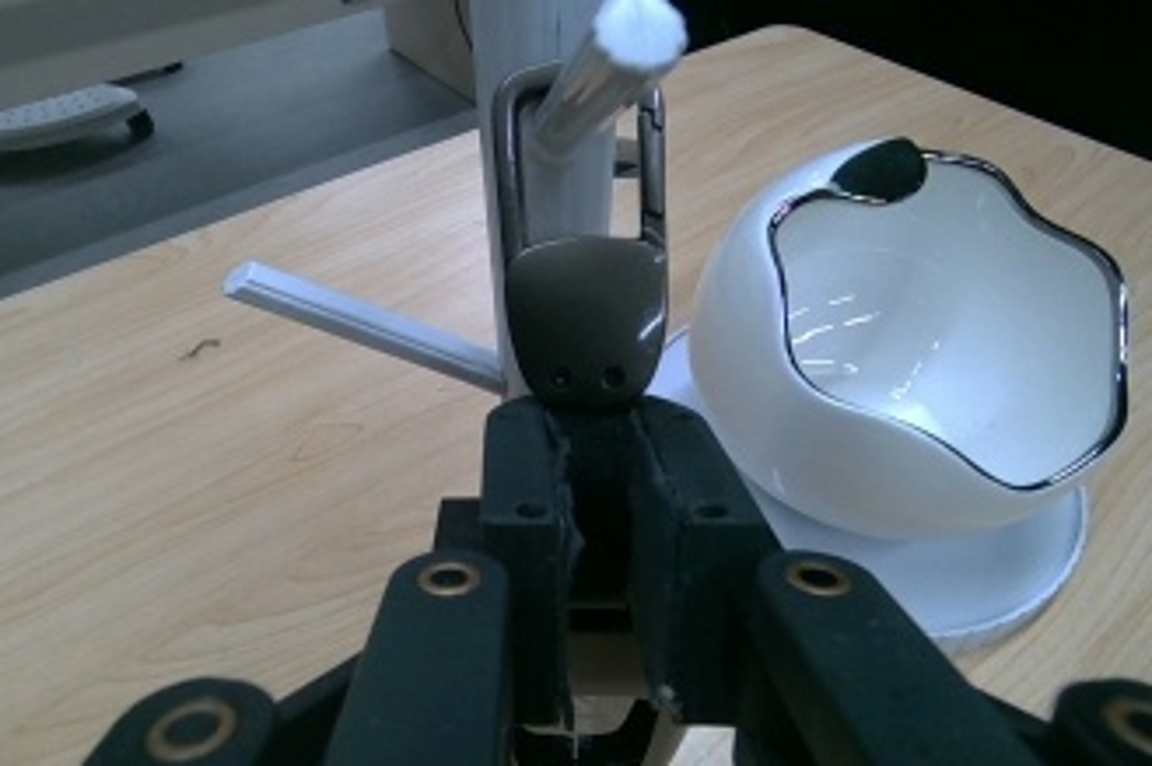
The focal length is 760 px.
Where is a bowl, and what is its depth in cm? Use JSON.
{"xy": [912, 320], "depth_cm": 29.0}
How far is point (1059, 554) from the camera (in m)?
0.26
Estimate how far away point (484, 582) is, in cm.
7.2
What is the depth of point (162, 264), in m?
0.40
